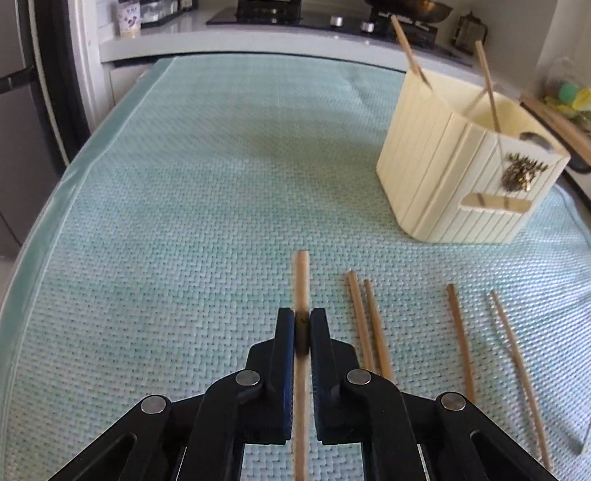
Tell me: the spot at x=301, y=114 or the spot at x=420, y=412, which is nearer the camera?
The spot at x=301, y=114 and the spot at x=420, y=412 differ in depth, and the closer of them is the spot at x=420, y=412.
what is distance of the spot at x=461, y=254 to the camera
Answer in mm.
From the lens, the spot at x=461, y=254 is about 265 mm away.
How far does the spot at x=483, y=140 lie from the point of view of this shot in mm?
From the look of it, the spot at x=483, y=140 is 181 mm from the camera.
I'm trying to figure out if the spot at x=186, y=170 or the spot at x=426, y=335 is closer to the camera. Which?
Looking at the spot at x=186, y=170 and the spot at x=426, y=335, the camera sits closer to the spot at x=426, y=335.
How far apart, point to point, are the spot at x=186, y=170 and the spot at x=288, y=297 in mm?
The spot at x=186, y=170 and the spot at x=288, y=297 are 174 mm apart.
